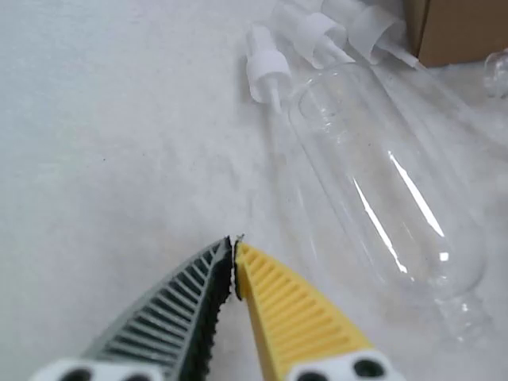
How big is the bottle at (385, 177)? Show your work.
Real size ~ 13.8 cm
Opposite edges: (326, 70), (472, 333)
Apparent size = sqrt((472 - 326)**2 + (333 - 70)**2) = 301 px
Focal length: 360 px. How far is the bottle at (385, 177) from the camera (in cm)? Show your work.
Depth = focal length * real size / apparent size = 360 * 13.8 / 301 = 16.5 cm
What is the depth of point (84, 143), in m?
0.233
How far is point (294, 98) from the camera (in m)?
0.194
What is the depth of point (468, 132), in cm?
15.9
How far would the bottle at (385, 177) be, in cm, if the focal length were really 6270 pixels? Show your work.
Depth = focal length * real size / apparent size = 6270 * 13.8 / 301 = 287.5 cm
